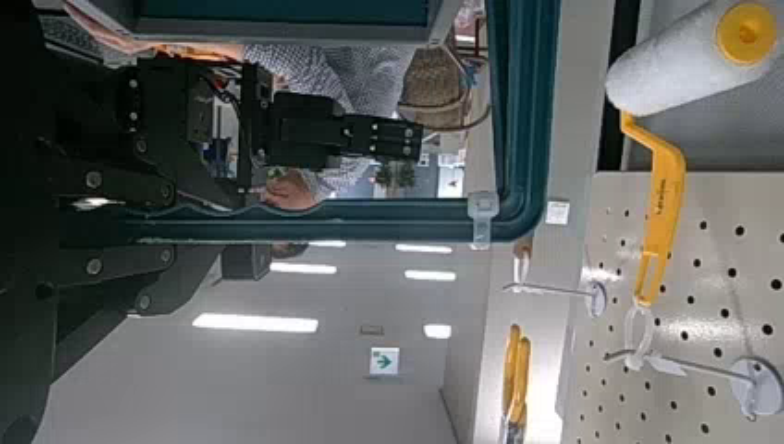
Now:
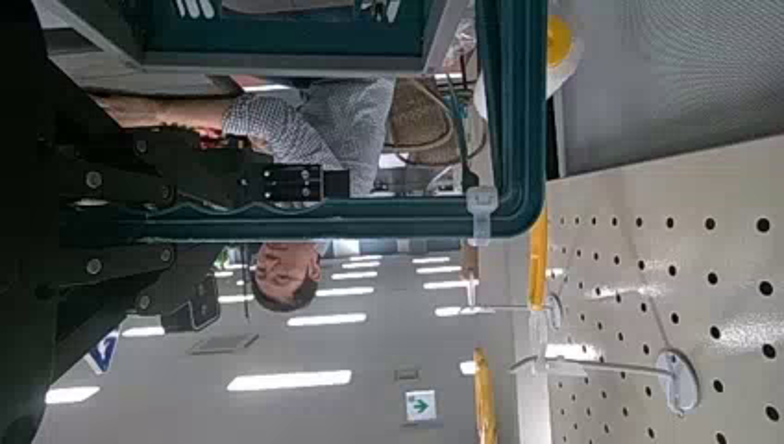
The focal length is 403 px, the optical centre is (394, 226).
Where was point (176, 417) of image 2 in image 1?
[136, 346]
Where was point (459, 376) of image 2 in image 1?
[423, 338]
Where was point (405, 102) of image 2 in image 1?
[420, 59]
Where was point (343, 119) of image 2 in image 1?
[363, 69]
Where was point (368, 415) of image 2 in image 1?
[330, 364]
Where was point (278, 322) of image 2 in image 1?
hidden
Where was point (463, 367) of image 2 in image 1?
[427, 330]
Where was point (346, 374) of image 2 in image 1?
[312, 323]
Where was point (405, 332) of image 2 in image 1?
[376, 290]
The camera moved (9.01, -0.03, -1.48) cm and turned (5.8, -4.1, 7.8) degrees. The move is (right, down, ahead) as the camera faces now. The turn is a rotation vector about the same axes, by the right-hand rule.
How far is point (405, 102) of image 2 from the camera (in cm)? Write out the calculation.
In image 1: (420, 59)
Lens distortion: small
Corrected for the turn = (420, 59) rotated by (-5.8, 4.1, -7.8) degrees = (428, 100)
Disparity in x = 428 - 405 = 23 px
Pixels from centre = 428 - 394 = 34 px
Depth = (focal length · move right - pixels from centre · move ahead) / disparity = (403 · 9.01 - 34 · (-1.48)) / 23 = (3631.03 - (-50.32)) / 23 = 3681.35 / 23 = 160.1 cm
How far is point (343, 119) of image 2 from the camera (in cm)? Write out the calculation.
In image 1: (363, 69)
Lens distortion: small
Corrected for the turn = (363, 69) rotated by (-5.8, 4.1, -7.8) degrees = (375, 118)
Disparity in x = 375 - 343 = 32 px
Pixels from centre = 375 - 394 = -19 px
Depth = (focal length · move right - pixels from centre · move ahead) / disparity = (403 · 9.01 - (-19) · (-1.48)) / 32 = (3631.03 - 28.12) / 32 = 3602.91 / 32 = 112.6 cm
